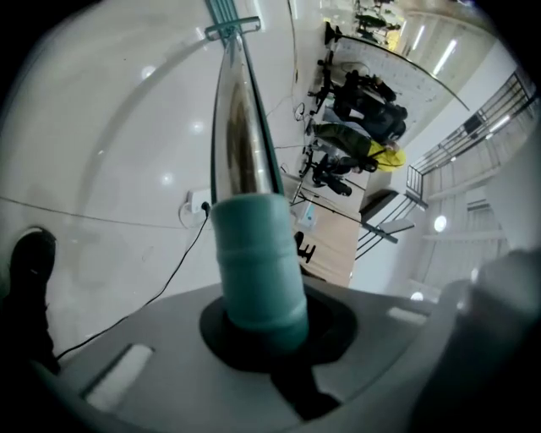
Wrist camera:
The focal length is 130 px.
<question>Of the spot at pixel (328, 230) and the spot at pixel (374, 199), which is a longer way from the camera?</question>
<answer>the spot at pixel (374, 199)</answer>
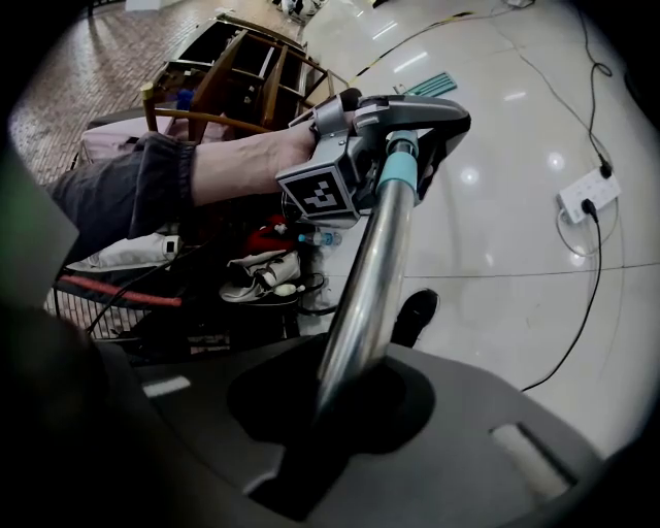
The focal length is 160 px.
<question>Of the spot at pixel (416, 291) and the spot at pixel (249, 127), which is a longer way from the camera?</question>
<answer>the spot at pixel (416, 291)</answer>
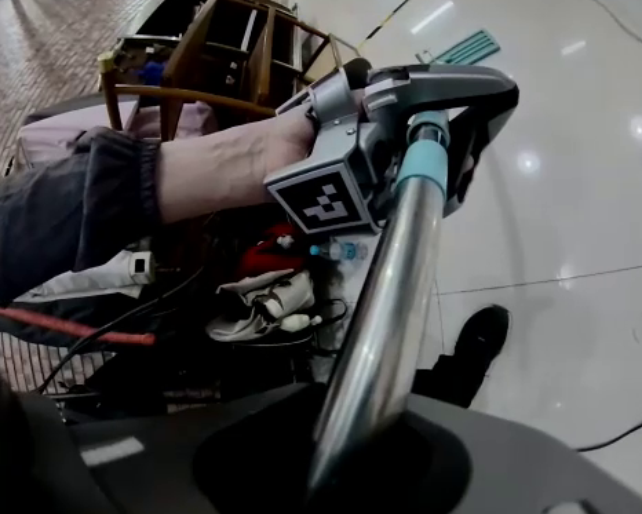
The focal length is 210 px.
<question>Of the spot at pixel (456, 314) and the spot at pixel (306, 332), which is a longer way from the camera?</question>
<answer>the spot at pixel (306, 332)</answer>
